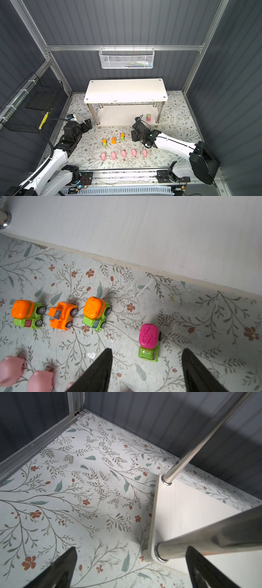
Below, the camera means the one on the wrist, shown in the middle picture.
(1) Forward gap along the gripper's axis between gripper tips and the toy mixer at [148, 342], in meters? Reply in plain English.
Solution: For the fingertips to be even with the toy mixer at [148, 342], the arm must advance 0.038 m.
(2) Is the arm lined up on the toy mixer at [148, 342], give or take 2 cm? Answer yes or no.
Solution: No
